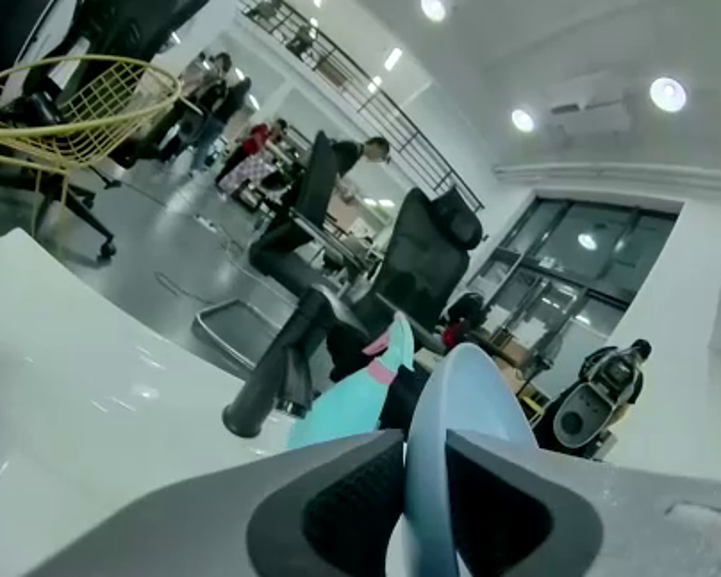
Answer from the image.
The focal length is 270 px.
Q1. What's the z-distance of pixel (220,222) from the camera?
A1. roughly 2.55 m

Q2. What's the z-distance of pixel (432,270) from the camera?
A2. roughly 1.04 m

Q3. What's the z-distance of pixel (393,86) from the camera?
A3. roughly 4.94 m

